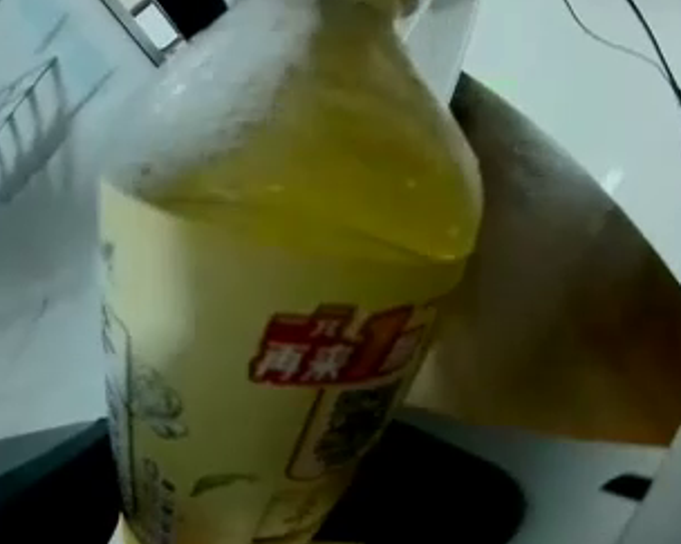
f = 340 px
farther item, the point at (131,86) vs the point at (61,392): The point at (61,392).
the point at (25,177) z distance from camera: 17.0 centimeters.
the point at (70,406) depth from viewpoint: 21.7 centimeters.
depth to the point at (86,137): 16.4 centimeters.
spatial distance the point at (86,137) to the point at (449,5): 43.3 centimeters.
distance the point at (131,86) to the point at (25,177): 12.1 centimeters.
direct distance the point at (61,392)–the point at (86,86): 25.0 centimeters.
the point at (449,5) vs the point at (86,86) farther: The point at (449,5).
